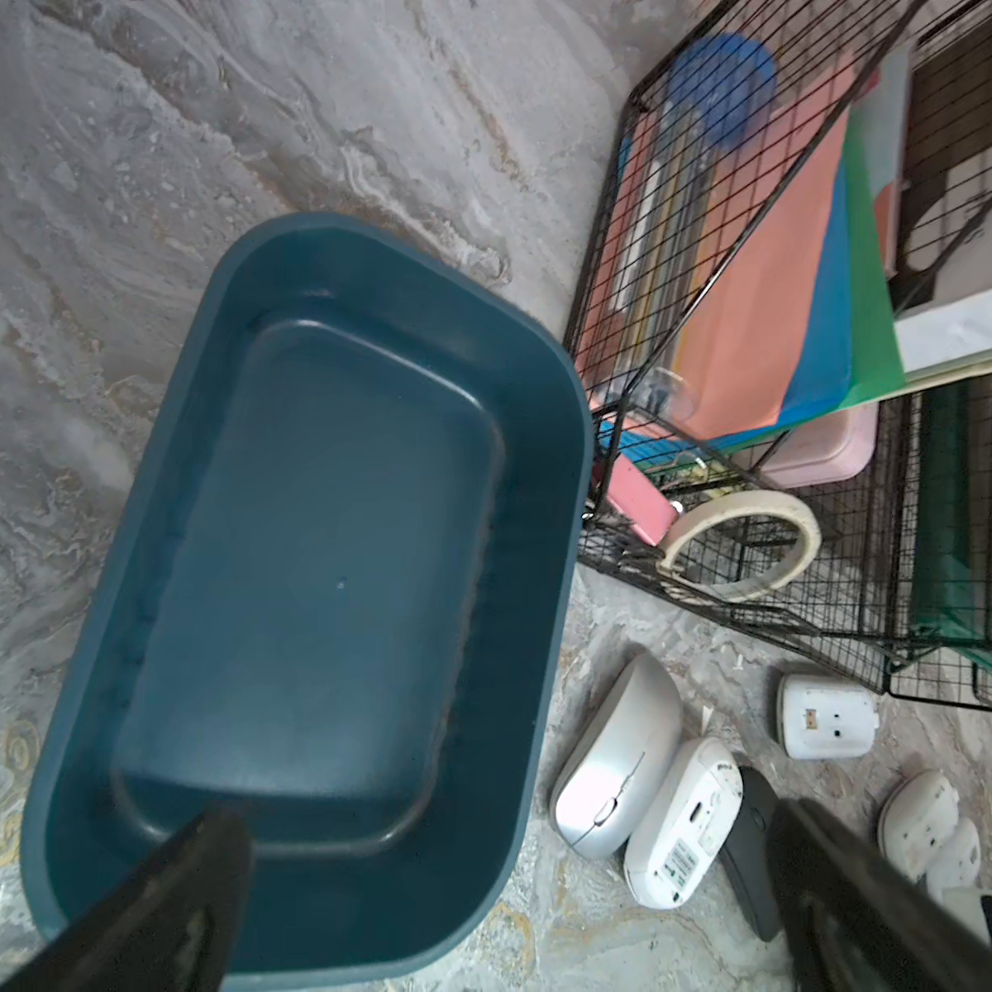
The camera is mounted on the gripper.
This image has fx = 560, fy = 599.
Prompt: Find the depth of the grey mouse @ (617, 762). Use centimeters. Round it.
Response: Around 30 centimeters.

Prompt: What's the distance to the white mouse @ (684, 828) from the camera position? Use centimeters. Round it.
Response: 31 centimeters or so.

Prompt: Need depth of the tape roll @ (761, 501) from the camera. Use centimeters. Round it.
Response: Maybe 29 centimeters.

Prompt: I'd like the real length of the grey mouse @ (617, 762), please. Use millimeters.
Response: Best guess, 105 millimeters.

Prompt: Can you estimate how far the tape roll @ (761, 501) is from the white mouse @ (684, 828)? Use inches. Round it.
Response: Close to 7 inches.

